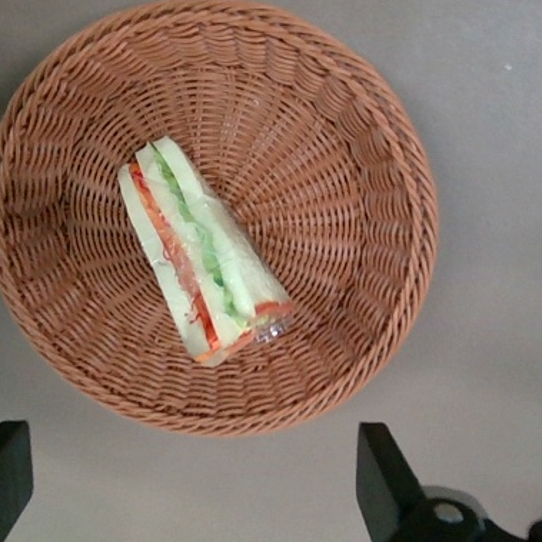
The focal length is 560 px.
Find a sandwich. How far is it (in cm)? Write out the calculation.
Position in the image: (200, 252)
Endpoints: (153, 268), (238, 227)
Size in the image = √((238 - 153)² + (268 - 227)²) = 94 px
True size ≈ 5.7 cm
Depth = focal length · true size / size in the image = 560 · 5.7 / 94 = 34.0 cm
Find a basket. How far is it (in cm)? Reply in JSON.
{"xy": [50, 116], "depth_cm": 35.5}
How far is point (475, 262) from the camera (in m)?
0.401
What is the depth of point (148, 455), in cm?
48.2
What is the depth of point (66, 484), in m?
0.500
